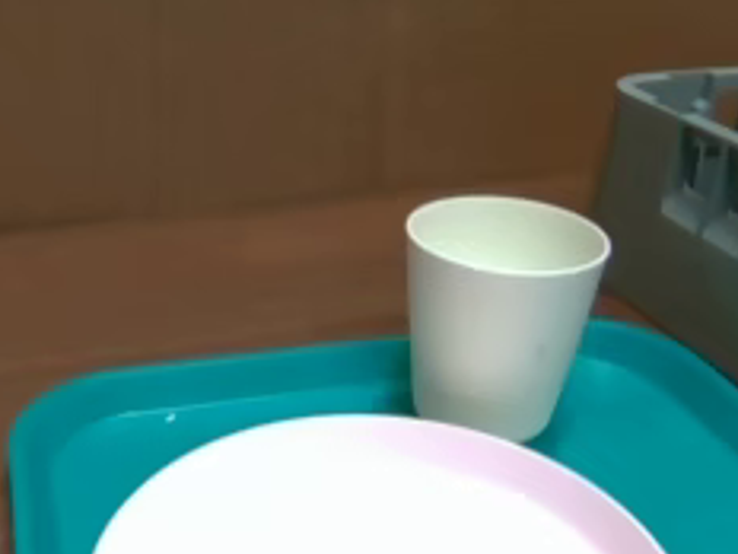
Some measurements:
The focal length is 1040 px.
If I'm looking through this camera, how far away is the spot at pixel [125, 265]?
568 mm.
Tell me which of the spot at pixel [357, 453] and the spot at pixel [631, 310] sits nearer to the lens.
The spot at pixel [357, 453].
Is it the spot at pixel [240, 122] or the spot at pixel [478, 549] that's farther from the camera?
The spot at pixel [240, 122].
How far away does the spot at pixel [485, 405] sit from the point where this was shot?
414 mm.
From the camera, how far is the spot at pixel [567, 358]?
409 mm.
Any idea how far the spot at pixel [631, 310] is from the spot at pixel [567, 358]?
167 mm.
